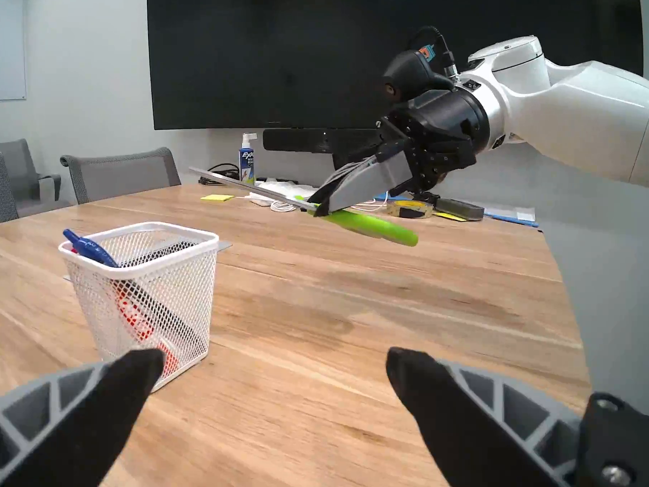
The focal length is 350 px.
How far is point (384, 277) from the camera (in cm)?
48.3
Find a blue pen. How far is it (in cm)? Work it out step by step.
Location: (87, 247)
Edges: (66, 237), (117, 262)
Span in the image = sqrt((117 - 66)^2 + (262 - 237)^2) = 57 px
Physical span ≈ 3.8 cm
Depth = focal length * physical span / span in the image = 350 * 3.8 / 57 = 23.3 cm
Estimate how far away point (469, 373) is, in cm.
8.4
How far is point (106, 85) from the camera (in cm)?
167.9
